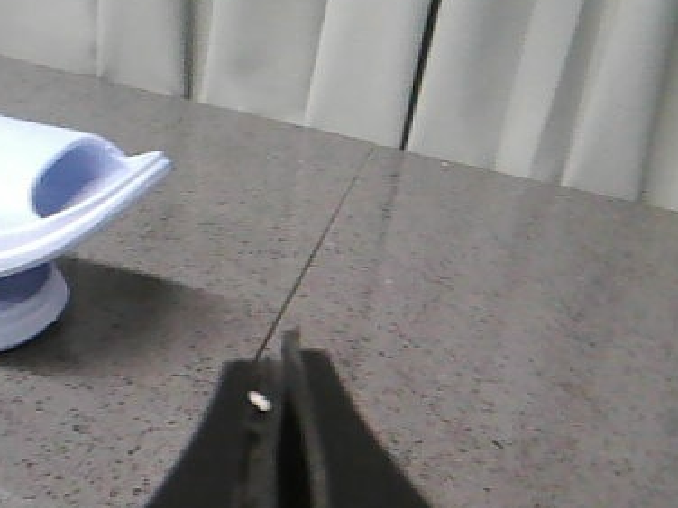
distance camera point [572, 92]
The depth is 72.2 cm.
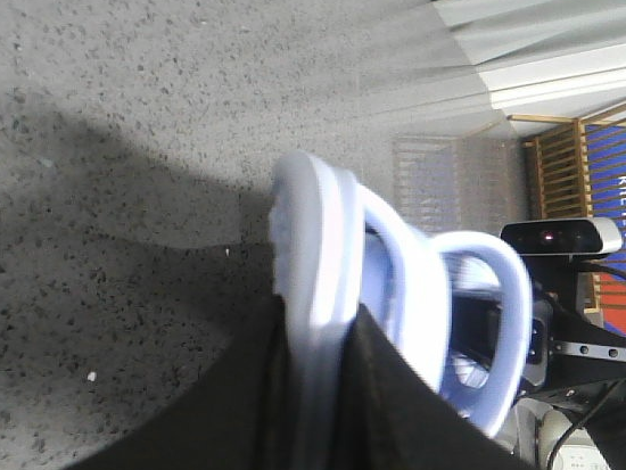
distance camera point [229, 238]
The depth is 26.8 cm.
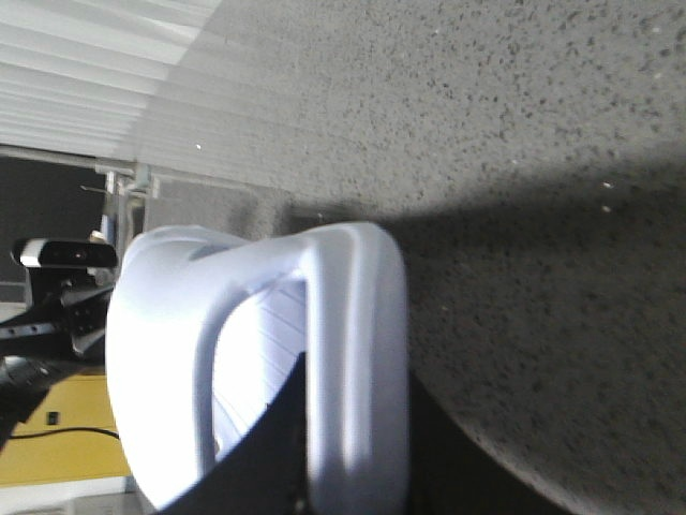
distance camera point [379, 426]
The depth is 8.1 cm.
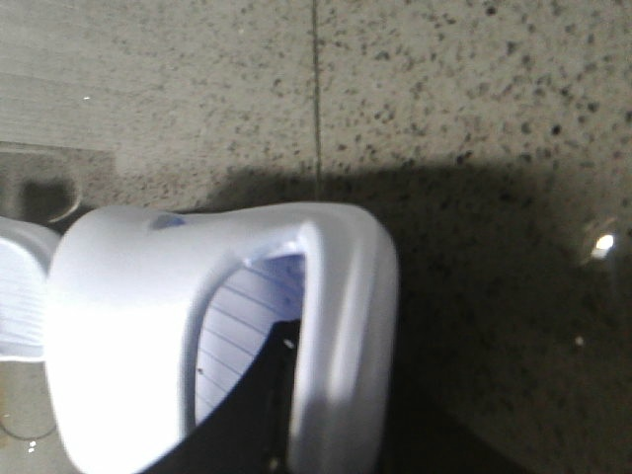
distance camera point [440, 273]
The depth is 12.5 cm.
